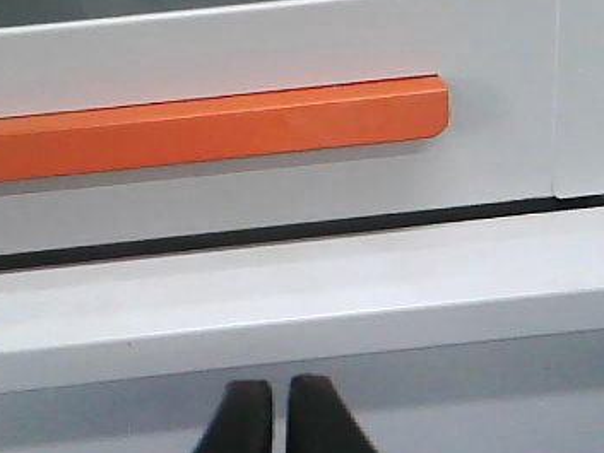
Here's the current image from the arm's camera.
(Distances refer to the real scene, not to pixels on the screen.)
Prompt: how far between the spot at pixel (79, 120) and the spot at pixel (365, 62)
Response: 12.9 centimeters

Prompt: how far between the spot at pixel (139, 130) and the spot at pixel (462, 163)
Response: 15.2 centimeters

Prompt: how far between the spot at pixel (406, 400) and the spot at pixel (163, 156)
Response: 15.2 centimeters

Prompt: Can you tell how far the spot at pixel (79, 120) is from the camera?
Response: 36.5 centimeters

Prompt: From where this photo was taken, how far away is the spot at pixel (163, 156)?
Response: 36.4 centimeters

